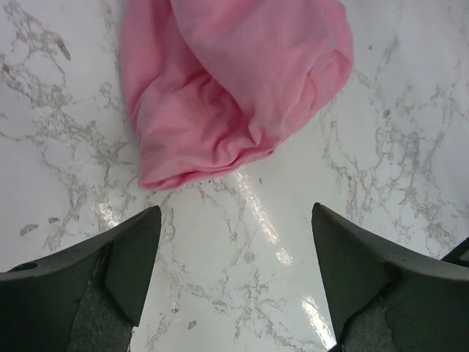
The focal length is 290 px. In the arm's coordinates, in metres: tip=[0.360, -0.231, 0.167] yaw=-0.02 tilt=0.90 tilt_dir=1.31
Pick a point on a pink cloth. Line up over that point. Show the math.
Pink cloth: at (225, 77)
Spot straight below the gripper: (195, 193)
Error right in the image ≈ 0.013 m
Error up in the image ≈ 0.093 m
Image right, in the arm's axes = (cos(yaw), sin(yaw)) = (cos(-0.02), sin(-0.02)) = (1.000, -0.020)
Image up, in the arm's axes = (-sin(yaw), cos(yaw)) = (0.020, 1.000)
Move = error right × image right + error up × image up = 0.013 × (1.000, -0.020) + 0.093 × (0.020, 1.000) = (0.015, 0.093) m
New position = tip + move = (0.360, -0.231) + (0.015, 0.093) = (0.375, -0.138) m
Distance to move = √(0.015² + 0.093²) = 0.094 m
Already lined up (within 0.02 m)? 0.094 ≥ 0.02, so no
